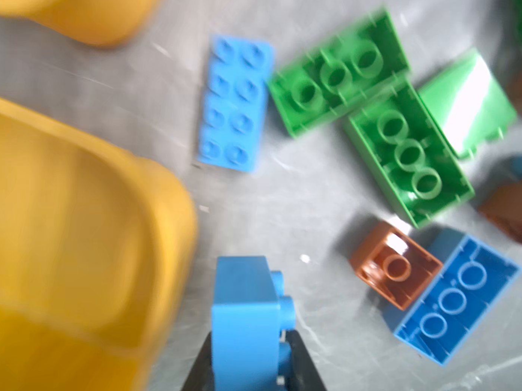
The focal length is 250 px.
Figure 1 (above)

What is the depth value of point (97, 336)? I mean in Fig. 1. 182 mm
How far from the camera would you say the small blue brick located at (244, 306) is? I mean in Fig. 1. 63 mm
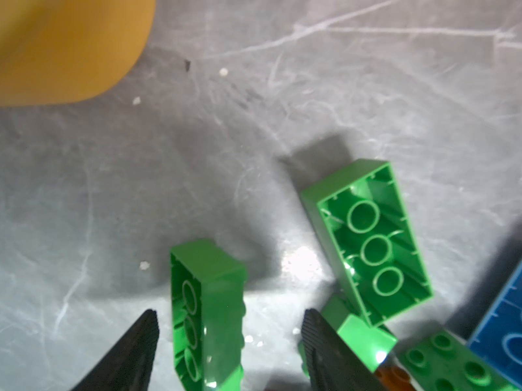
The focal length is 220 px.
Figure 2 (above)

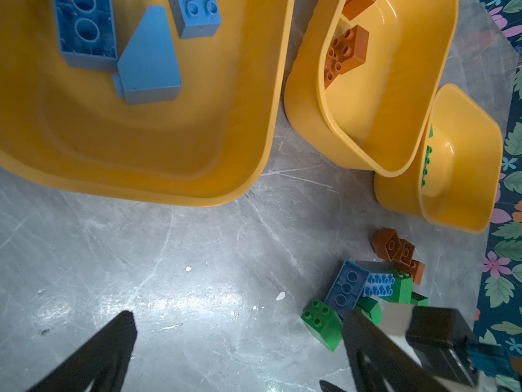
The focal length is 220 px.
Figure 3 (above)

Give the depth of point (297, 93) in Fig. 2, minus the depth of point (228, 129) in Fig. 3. -98 mm
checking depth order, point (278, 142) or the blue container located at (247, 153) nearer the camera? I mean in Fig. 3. the blue container located at (247, 153)
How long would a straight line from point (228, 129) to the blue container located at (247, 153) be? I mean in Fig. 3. 43 mm
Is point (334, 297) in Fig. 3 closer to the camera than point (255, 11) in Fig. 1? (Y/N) N
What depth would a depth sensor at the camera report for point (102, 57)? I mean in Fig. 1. 161 mm
